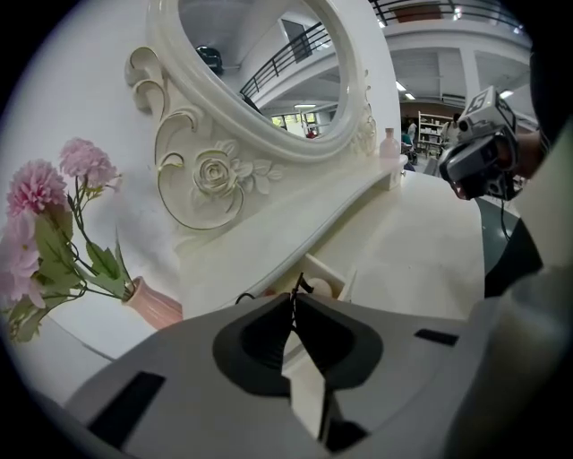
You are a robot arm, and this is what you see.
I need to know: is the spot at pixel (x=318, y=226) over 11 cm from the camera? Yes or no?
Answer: Yes.
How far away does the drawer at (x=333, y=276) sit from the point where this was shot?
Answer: Roughly 14.1 cm from the viewpoint.
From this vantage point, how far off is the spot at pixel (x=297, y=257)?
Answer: 15.7 cm or so.
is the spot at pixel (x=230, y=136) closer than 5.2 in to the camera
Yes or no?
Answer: No.
